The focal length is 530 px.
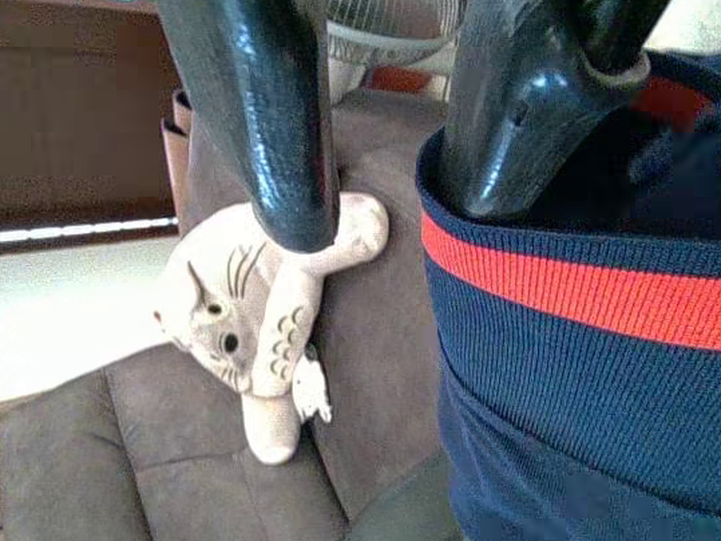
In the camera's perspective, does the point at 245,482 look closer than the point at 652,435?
No

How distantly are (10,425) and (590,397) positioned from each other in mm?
1114

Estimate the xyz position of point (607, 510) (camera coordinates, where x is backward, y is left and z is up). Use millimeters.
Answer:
(-93, -44, -43)

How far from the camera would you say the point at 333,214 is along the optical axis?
0.09 m

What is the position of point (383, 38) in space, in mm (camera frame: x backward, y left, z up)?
(-665, -28, 284)

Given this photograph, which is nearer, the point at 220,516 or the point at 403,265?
the point at 403,265

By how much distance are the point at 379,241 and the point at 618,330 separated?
515 millimetres

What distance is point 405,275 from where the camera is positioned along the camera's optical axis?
0.59m

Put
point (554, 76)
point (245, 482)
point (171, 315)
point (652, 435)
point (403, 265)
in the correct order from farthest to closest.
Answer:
point (245, 482), point (171, 315), point (403, 265), point (652, 435), point (554, 76)

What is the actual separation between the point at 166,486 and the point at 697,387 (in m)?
0.93

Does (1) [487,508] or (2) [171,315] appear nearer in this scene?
(1) [487,508]

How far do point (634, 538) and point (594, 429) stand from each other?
0.02m

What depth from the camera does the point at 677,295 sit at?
6.9cm

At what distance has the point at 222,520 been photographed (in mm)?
817

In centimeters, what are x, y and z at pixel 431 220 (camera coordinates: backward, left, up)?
(-8.9, -1.2, 0.8)

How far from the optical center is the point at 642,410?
0.08 m

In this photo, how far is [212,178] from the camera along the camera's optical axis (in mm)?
731

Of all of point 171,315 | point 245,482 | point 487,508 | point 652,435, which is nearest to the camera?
point 652,435

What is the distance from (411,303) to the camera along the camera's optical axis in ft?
1.90

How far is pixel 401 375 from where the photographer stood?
59.7 cm

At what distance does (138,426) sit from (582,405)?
38.51 inches

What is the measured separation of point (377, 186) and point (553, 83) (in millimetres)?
595

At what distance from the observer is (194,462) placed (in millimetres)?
876
